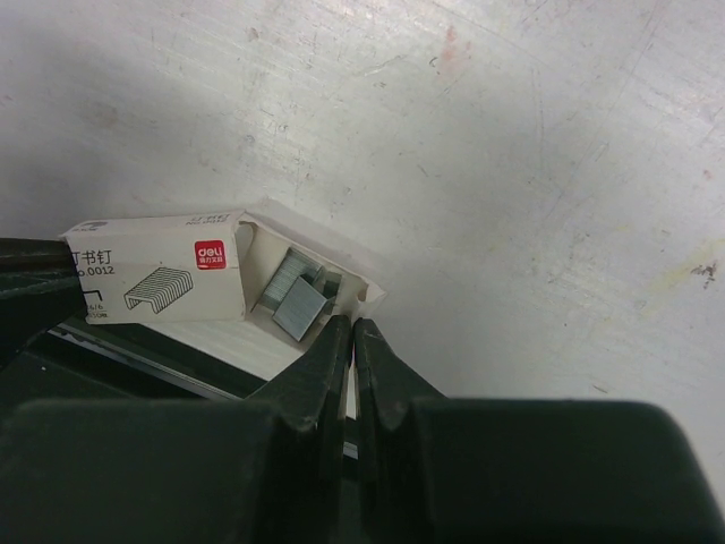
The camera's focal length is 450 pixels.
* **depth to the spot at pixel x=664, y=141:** 12cm
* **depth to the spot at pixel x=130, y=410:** 3cm
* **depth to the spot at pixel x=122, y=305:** 13cm
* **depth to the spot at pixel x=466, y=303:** 14cm
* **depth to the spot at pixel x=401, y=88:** 12cm
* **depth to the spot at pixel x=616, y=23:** 11cm
